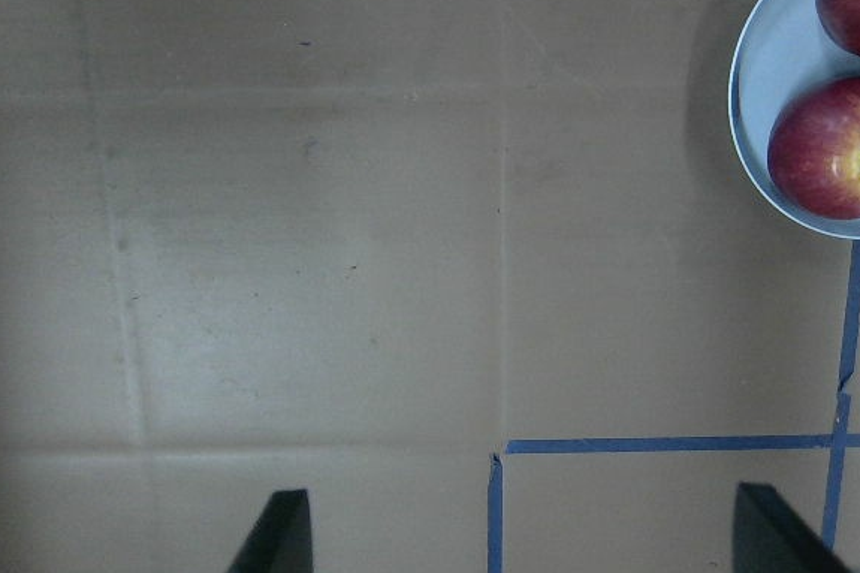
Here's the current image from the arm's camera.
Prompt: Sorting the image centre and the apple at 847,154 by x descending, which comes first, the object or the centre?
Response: the object

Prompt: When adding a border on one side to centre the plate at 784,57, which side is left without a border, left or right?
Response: left

